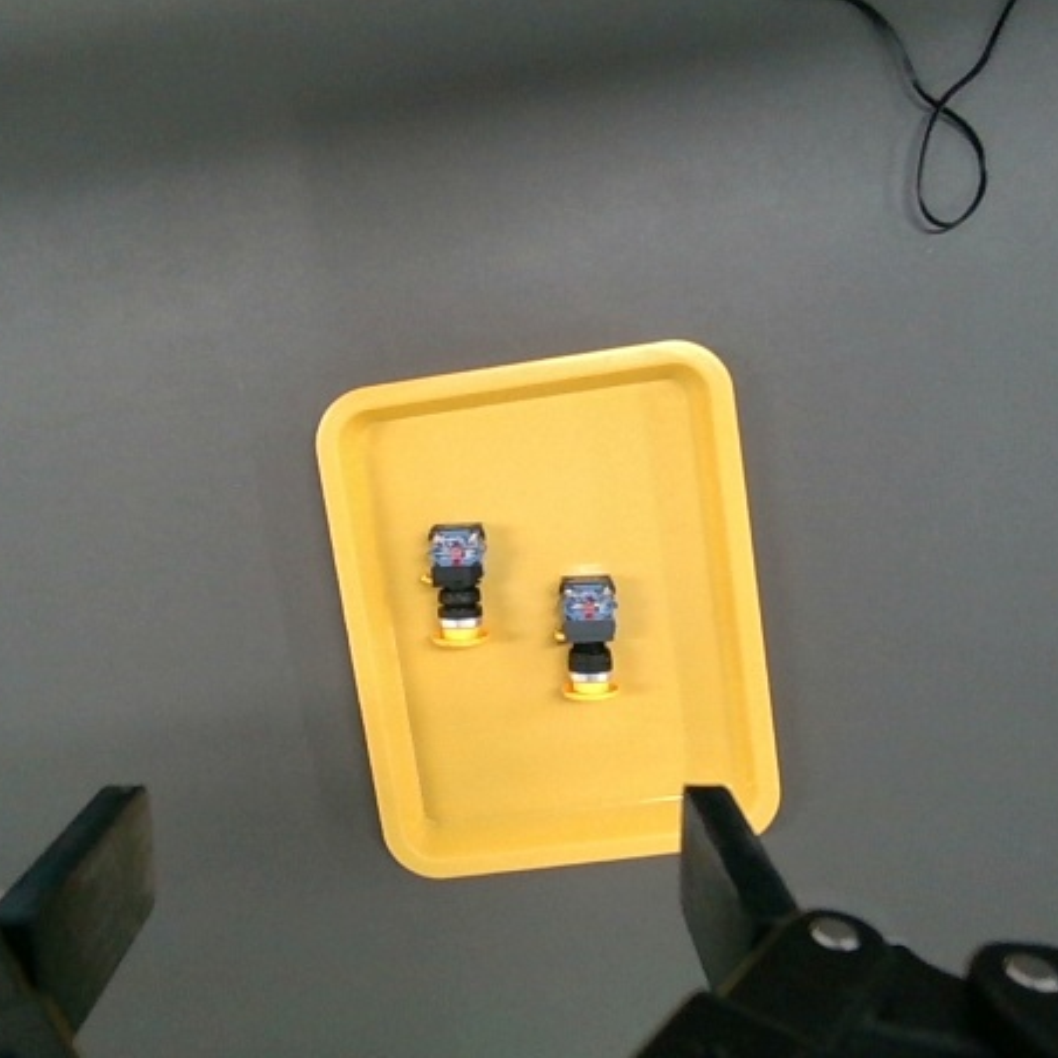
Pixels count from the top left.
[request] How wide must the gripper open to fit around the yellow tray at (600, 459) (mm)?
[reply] 263 mm
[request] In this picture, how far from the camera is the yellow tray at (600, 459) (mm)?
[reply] 596 mm
